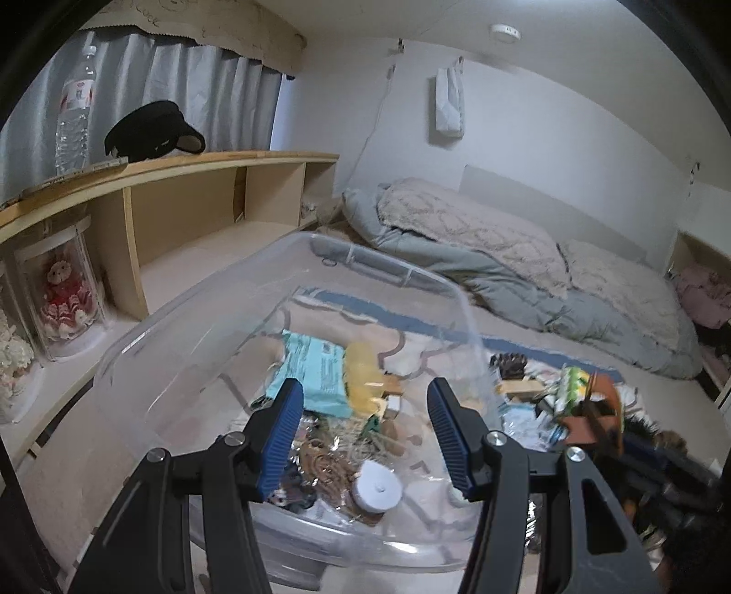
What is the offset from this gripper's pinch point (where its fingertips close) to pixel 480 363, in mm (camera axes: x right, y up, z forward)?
(109, -11, 110)

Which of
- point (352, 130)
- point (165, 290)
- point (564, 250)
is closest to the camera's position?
point (165, 290)

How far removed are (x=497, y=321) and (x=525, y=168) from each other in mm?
755

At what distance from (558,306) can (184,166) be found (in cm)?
102.5

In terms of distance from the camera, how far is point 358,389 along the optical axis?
0.377m

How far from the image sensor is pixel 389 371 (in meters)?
0.496

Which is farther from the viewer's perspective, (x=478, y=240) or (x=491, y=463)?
(x=478, y=240)

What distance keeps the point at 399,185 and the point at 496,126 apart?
0.554 m

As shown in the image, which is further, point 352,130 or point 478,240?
point 352,130

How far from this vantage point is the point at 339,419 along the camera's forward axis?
1.080ft

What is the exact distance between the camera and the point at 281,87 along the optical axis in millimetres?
981

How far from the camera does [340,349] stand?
0.429 metres

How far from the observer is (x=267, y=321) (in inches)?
19.53

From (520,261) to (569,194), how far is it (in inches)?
24.58

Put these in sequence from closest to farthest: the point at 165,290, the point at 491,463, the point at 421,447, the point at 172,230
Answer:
the point at 491,463 → the point at 421,447 → the point at 165,290 → the point at 172,230

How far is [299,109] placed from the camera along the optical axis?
1034 mm

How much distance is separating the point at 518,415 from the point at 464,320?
22.8 centimetres

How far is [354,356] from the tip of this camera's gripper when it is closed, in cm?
30.3

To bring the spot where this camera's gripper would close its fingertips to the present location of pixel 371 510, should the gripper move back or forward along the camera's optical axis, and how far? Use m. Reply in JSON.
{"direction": "forward", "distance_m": 0.094}

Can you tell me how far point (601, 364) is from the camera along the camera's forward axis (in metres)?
0.617

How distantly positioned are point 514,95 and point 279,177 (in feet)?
3.434

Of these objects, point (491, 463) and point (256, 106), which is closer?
point (491, 463)

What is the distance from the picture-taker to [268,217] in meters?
0.978

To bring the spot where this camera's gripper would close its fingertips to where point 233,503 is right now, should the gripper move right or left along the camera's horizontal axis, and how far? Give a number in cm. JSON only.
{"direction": "left", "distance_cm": 3.1}

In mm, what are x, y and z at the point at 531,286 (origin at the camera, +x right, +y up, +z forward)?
(520, 84, 751)

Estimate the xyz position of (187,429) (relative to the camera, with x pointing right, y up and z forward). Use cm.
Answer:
(-22.0, -14.5, 28.2)

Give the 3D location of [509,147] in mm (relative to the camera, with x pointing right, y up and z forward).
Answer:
(628, 709, 926)
